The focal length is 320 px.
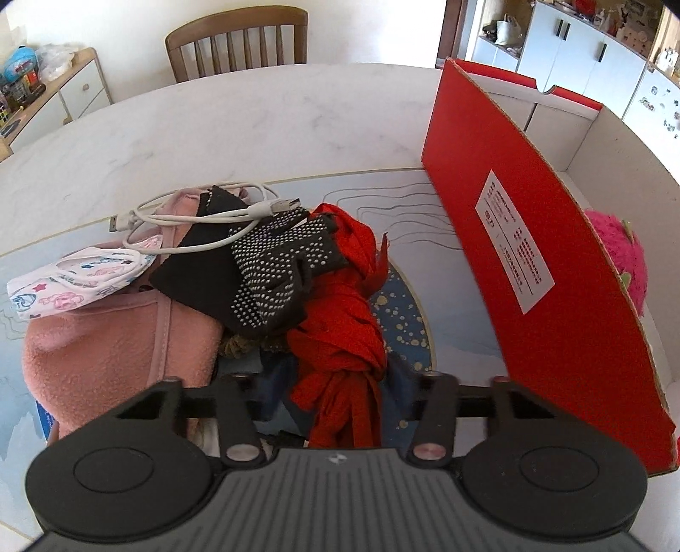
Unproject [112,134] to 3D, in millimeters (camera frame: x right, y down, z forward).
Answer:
(-308, -201, 315)

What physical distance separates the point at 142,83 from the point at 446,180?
118.3 cm

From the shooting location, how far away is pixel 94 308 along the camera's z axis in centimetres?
13.1

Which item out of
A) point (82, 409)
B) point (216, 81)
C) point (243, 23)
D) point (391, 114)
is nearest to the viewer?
point (82, 409)

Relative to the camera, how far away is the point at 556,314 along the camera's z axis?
0.409 feet

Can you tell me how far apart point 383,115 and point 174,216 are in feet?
0.851

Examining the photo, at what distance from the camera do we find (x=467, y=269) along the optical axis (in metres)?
0.217

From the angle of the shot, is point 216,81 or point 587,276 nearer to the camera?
point 587,276

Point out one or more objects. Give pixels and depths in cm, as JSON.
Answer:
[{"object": "red cloth", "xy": [340, 336], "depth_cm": 13.2}]

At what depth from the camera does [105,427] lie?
5.6 cm

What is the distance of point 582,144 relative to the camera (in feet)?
0.826

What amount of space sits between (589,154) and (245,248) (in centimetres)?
35.5

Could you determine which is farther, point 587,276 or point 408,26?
point 408,26

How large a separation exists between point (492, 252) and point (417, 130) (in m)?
0.198

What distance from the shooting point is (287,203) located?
0.169 meters

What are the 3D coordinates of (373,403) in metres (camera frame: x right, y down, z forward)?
(0.015, 0.052, 0.129)

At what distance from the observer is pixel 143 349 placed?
147 millimetres

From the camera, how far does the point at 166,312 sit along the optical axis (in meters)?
0.159
